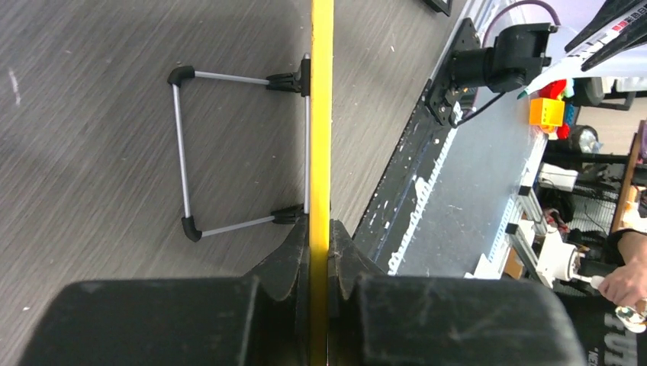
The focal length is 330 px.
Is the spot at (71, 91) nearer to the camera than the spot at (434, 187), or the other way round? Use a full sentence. Between the spot at (434, 187) and the spot at (71, 91), the one that comes first in depth is the spot at (71, 91).
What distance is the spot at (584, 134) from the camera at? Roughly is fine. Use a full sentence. The range from the camera to the spot at (584, 134) is 278 cm.
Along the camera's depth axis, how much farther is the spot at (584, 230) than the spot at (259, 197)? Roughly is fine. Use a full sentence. The front-to-back separation from the spot at (259, 197) back to the spot at (584, 230) is 280 cm.
